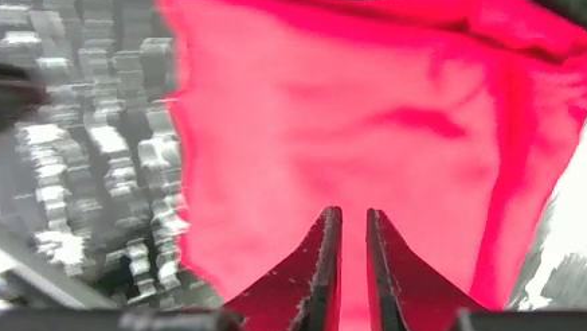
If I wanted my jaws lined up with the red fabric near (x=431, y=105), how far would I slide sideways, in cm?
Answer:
right by 3.3
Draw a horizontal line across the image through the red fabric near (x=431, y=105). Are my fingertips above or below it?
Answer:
Below
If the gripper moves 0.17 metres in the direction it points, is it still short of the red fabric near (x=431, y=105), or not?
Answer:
No
